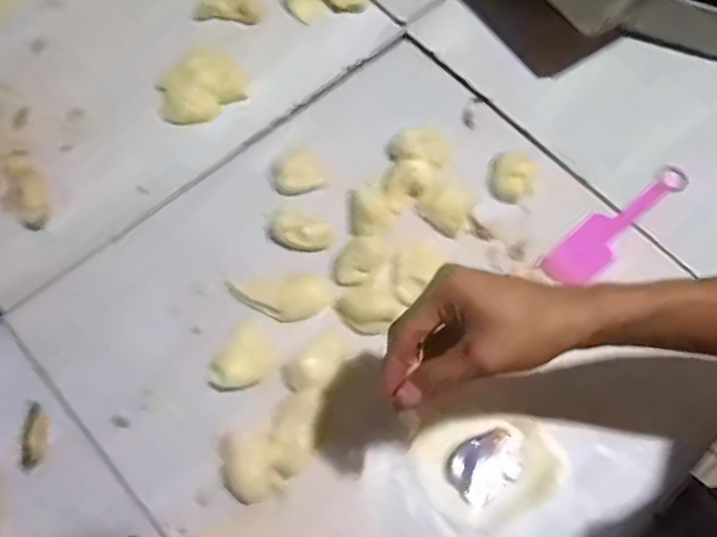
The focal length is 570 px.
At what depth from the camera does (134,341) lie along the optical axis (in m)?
0.485

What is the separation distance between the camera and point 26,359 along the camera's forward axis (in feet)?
1.552

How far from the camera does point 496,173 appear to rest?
56.0 centimetres

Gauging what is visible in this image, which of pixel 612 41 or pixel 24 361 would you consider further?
pixel 612 41

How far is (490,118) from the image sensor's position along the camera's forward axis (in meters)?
0.593

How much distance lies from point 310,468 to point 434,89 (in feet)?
1.319

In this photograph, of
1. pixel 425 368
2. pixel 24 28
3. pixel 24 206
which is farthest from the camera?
pixel 24 28

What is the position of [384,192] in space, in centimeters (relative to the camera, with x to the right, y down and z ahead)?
(2.5, -7.3, 55.1)

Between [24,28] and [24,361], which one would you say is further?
[24,28]

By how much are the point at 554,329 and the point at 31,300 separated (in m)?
0.438

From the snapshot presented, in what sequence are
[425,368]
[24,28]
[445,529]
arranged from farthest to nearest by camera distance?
[24,28] → [445,529] → [425,368]

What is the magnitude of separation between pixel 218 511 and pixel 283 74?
0.428 m

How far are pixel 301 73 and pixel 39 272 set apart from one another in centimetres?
32.2

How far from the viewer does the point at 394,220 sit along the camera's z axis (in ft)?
1.760

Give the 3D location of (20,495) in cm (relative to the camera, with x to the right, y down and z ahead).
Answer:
(-25.7, 17.3, 42.5)

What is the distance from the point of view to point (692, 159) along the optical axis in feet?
2.203

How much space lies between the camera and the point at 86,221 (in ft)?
1.755

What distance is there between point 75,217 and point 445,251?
34.6 centimetres

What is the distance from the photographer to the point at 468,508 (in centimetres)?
44.2

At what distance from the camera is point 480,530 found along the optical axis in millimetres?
435

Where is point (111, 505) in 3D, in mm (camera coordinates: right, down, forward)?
(-191, 184, 431)

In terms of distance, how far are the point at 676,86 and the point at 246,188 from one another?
49.7cm

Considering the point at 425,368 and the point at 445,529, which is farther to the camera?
the point at 445,529
